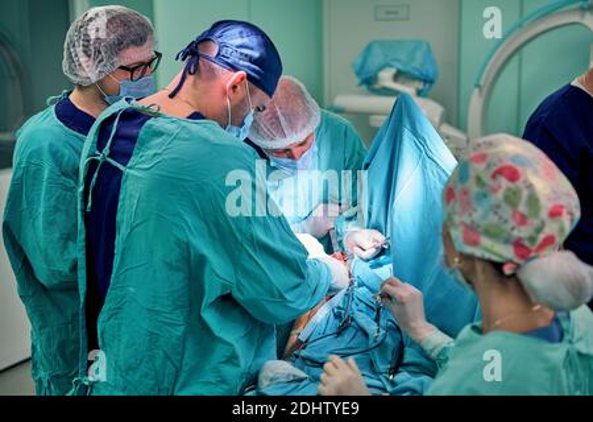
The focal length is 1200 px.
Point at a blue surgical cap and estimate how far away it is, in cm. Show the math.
Location: (237, 54)
Opposite edges: (183, 49), (281, 61)
Apparent span = √((281 - 183)² + (61 - 49)²) = 99 px
Actual span ≈ 21.8 cm
Distance = focal length · actual span / apparent span = 1200 · 21.8 / 99 = 264.2 cm
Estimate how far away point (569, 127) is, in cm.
273.6
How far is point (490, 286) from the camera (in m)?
2.165
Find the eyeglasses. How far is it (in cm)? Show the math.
Location: (142, 67)
Opposite edges: (129, 75), (161, 57)
Apparent span = √((161 - 129)² + (75 - 57)²) = 37 px
Actual span ≈ 9.1 cm
Distance = focal length · actual span / apparent span = 1200 · 9.1 / 37 = 295.1 cm
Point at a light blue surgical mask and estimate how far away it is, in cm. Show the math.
Location: (131, 89)
Opposite edges: (103, 95), (153, 83)
Apparent span = √((153 - 103)² + (95 - 83)²) = 51 px
Actual span ≈ 12.7 cm
Distance = focal length · actual span / apparent span = 1200 · 12.7 / 51 = 298.8 cm
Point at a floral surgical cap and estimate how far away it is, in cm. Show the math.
Location: (509, 203)
Opposite edges: (455, 172), (565, 236)
Apparent span = √((565 - 455)² + (236 - 172)²) = 127 px
Actual span ≈ 22.4 cm
Distance = focal length · actual span / apparent span = 1200 · 22.4 / 127 = 211.7 cm
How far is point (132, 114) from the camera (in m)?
2.544
